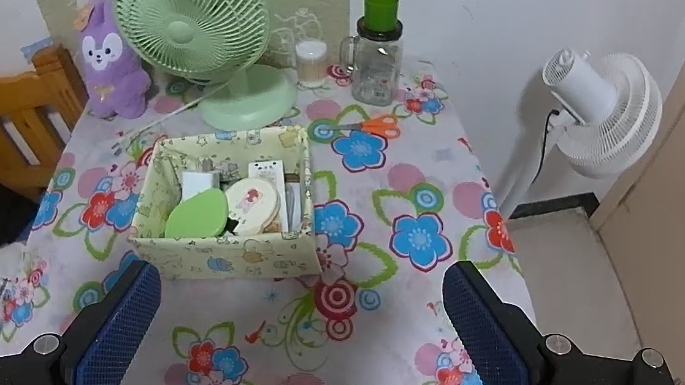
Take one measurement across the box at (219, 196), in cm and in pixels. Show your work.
True span: about 17.8 cm
Endpoints: (214, 133), (227, 277)
Span in the image = sqrt((227 - 214)^2 + (277 - 133)^2) = 145 px
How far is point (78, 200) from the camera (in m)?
0.536
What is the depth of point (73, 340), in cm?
6.8
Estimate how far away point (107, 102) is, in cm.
63.0
